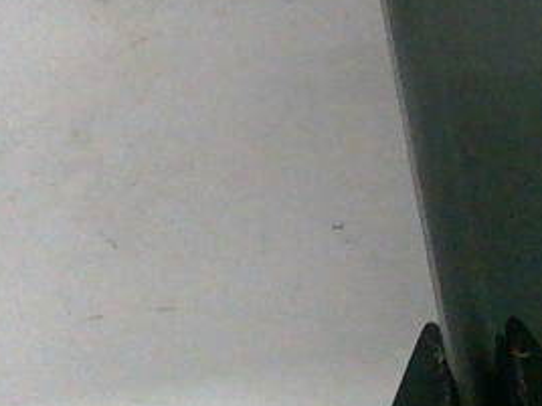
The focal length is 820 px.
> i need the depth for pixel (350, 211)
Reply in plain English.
Pixel (350, 211) is at a depth of 21.1 cm.
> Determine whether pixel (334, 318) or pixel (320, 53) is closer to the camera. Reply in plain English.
Between pixel (334, 318) and pixel (320, 53), the one more in the foreground is pixel (334, 318).
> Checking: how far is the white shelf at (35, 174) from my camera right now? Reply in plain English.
The white shelf at (35, 174) sits 22.2 cm from the camera.
